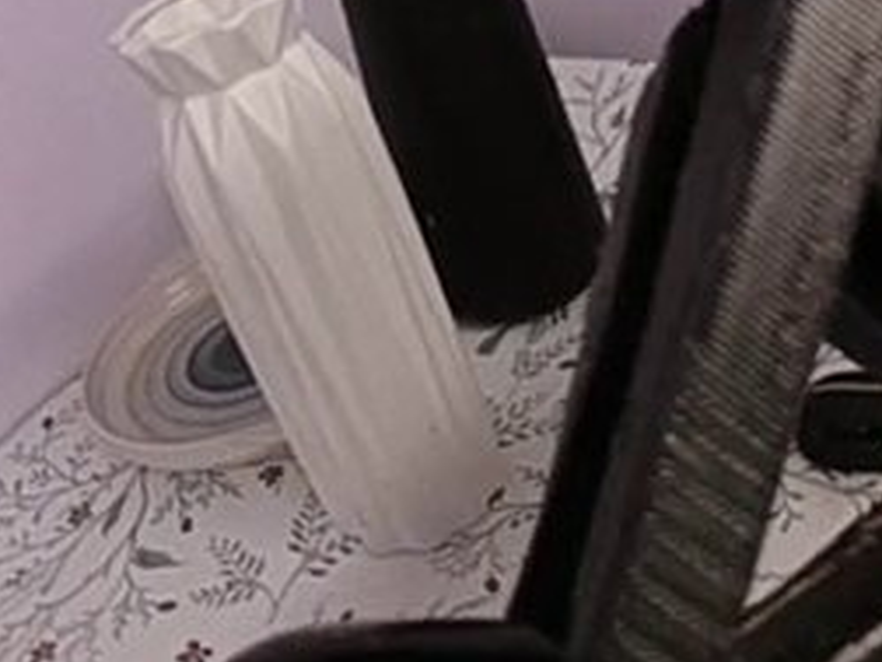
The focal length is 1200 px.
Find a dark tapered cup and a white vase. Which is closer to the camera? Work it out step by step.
Dark tapered cup: at (463, 89), depth ≈ 53.4 cm
White vase: at (306, 264), depth ≈ 41.0 cm
Comparison: 41.0 < 53.4
Closer: white vase
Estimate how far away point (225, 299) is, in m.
0.43
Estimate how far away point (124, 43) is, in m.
0.39
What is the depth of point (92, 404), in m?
0.60
